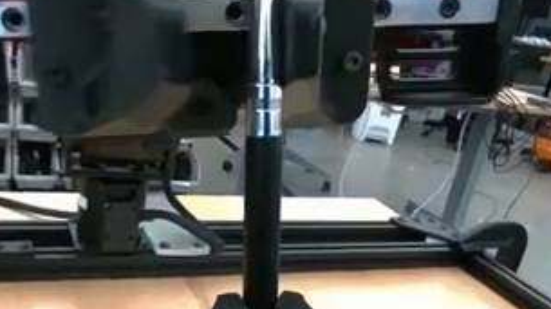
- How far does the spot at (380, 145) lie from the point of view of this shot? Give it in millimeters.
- Approximately 4474 mm
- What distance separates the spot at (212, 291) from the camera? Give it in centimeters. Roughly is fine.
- Approximately 47 cm
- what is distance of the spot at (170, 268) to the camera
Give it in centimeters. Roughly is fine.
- Approximately 48 cm
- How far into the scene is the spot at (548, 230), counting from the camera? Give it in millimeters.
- Approximately 3459 mm
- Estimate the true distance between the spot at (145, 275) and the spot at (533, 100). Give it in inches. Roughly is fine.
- Approximately 107 in
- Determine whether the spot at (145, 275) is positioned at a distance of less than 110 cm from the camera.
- Yep
